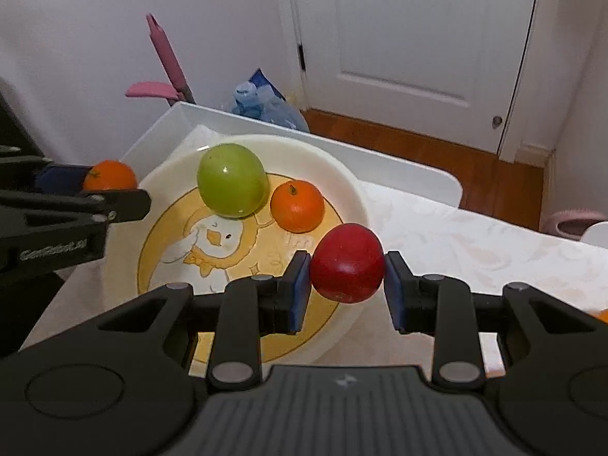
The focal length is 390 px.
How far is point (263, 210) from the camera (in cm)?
29.9
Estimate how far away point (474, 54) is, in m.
1.103
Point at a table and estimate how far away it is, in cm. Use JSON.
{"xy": [521, 259], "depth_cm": 26.1}
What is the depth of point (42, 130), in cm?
59.4
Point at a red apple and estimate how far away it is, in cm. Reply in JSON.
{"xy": [347, 262], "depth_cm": 13.1}
